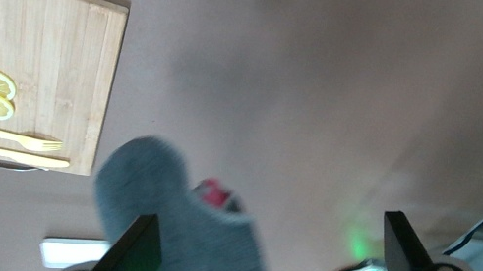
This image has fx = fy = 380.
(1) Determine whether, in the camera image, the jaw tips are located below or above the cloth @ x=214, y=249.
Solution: above
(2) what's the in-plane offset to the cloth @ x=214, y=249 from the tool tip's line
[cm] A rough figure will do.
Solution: 3 left, 3 down
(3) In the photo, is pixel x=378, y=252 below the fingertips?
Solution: yes
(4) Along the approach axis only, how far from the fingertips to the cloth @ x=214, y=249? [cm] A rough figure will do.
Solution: 3
